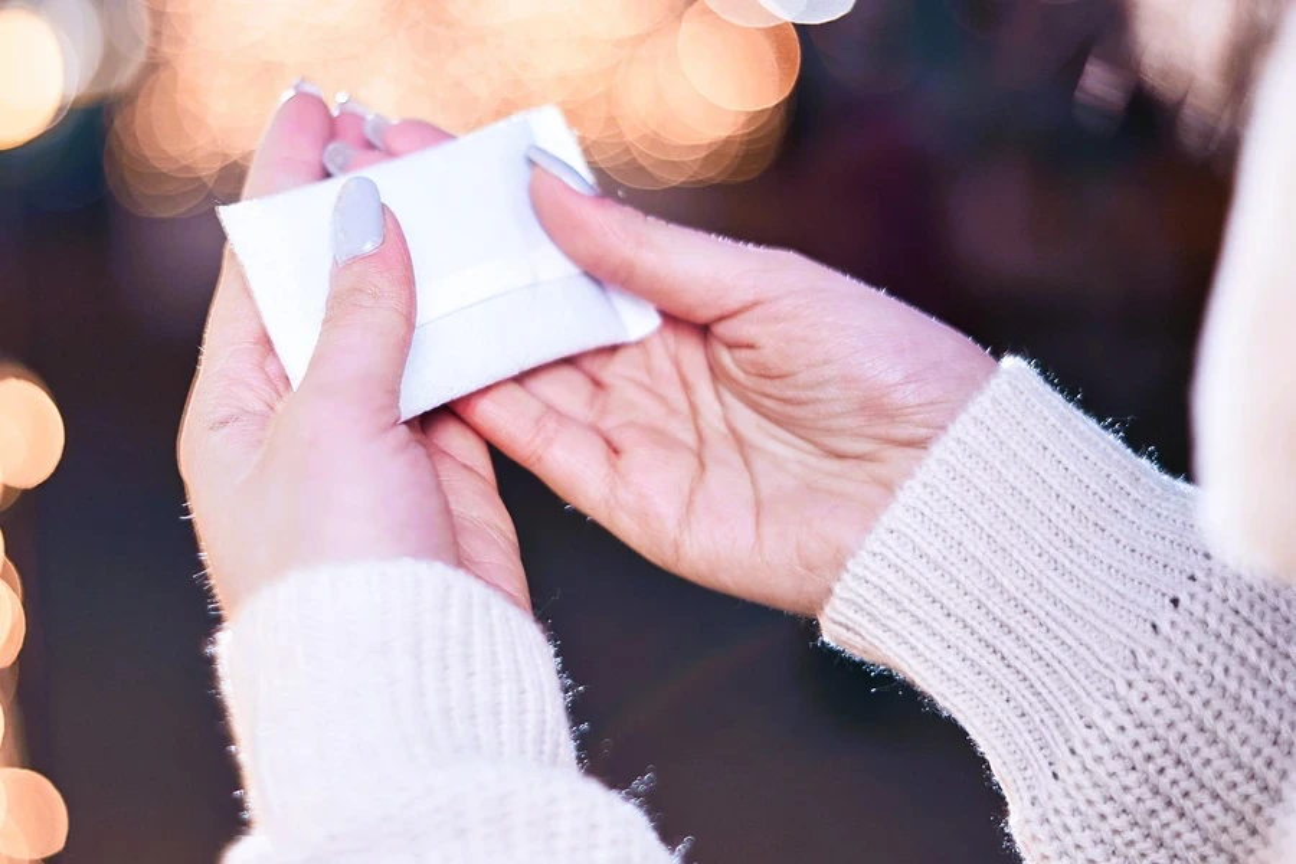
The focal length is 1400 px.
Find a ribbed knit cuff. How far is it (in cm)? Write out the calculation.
Pixel: (380, 687)
Endpoints: (231, 707), (553, 664)
Apparent size = √((553 - 231)² + (707 - 664)²) = 325 px
Real size ≈ 6.9 cm
Distance from the camera = focal length · real size / apparent size = 1400 · 6.9 / 325 = 29.7 cm
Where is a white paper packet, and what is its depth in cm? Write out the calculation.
Pixel: (455, 262)
Endpoints: (231, 245), (654, 310)
Apparent size = √((654 - 231)² + (310 - 245)²) = 428 px
Real size ≈ 11.5 cm
Distance from the camera = focal length · real size / apparent size = 1400 · 11.5 / 428 = 37.6 cm
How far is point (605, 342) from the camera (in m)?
0.398
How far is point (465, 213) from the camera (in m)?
0.381
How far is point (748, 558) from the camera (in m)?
0.378
